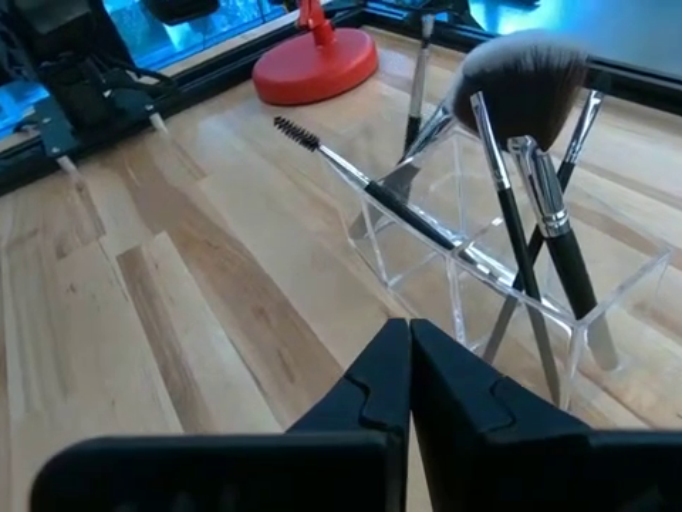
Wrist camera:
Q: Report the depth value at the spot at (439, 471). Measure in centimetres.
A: 7.8cm
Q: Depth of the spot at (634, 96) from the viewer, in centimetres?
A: 36.1cm
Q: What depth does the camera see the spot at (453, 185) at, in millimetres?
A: 343mm
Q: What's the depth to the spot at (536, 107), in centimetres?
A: 16.8cm
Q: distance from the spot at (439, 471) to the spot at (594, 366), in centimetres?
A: 17.7cm
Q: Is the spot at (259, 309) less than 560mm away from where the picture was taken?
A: yes
